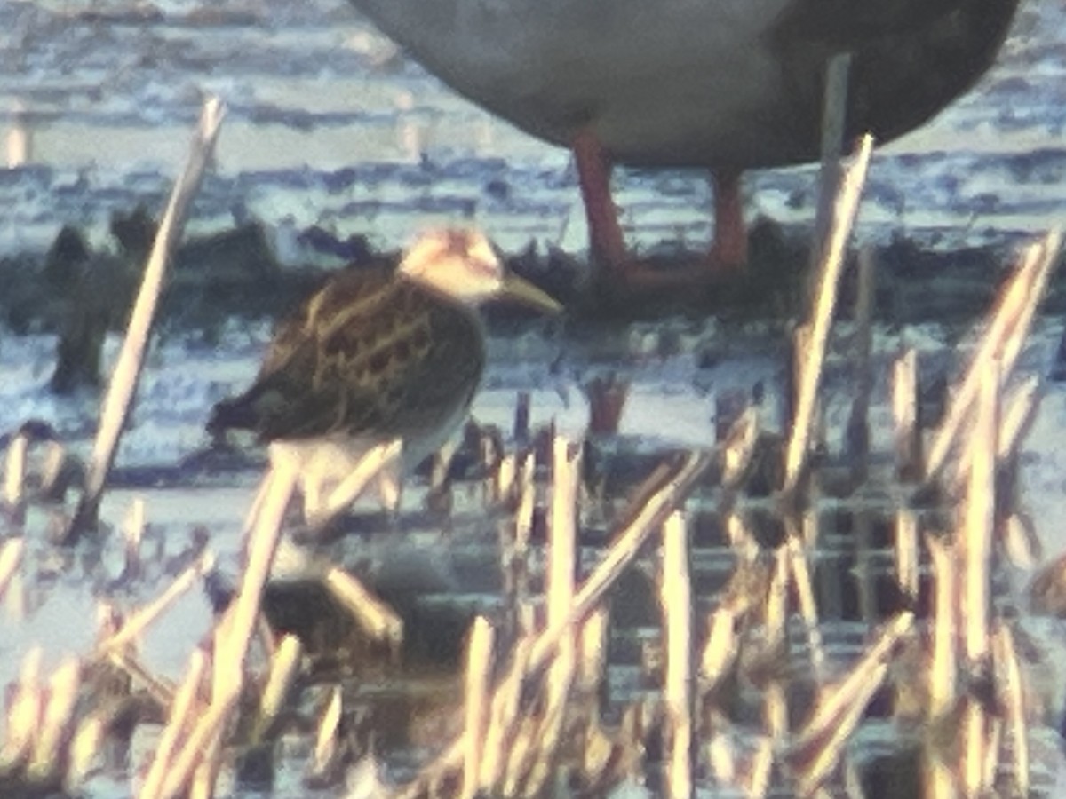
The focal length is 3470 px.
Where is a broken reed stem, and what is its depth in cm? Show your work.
Pixel: (144, 320)
Edges: (70, 541), (214, 97)
Apparent size = √((214 - 70)² + (541 - 97)²) = 467 px
Actual size ≈ 22.0 cm
Distance from the camera = focal length × actual size / apparent size = 3470 × 22.0 / 467 = 163.5 cm
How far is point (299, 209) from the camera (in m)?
1.679
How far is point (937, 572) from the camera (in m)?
1.579
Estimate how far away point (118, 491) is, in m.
1.603
